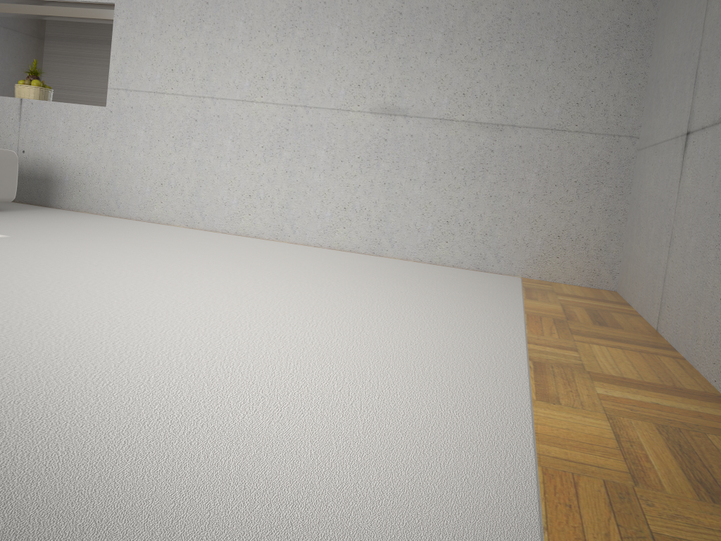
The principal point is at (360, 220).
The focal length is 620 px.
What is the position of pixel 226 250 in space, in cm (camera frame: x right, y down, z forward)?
(-98, 22, 455)

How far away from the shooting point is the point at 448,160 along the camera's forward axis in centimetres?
507

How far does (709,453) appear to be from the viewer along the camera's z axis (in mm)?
1764

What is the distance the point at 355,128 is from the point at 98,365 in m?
3.65

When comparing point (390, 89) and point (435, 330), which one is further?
point (390, 89)

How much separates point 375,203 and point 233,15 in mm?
2082

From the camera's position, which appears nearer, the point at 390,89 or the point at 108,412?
the point at 108,412

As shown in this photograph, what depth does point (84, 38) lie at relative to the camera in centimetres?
1050

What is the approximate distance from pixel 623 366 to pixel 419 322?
2.97 ft

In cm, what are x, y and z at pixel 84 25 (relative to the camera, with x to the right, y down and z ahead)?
(-466, -330, 1049)

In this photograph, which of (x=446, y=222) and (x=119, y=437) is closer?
(x=119, y=437)

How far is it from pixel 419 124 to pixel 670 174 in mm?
2065

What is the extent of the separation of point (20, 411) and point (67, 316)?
91 cm

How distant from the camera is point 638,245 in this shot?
13.9 feet

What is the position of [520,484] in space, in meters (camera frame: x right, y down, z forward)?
(0.37, 0.61, 1.44)

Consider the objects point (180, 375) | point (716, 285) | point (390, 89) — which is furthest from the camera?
point (390, 89)

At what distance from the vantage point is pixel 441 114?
16.6 feet

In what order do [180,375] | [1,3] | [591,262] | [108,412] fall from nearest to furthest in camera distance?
[108,412], [180,375], [591,262], [1,3]

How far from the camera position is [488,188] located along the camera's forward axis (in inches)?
197

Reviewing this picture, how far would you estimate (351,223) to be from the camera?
5284mm

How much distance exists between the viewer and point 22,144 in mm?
6043

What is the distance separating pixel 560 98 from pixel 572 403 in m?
3.29

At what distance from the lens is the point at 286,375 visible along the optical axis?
2002mm
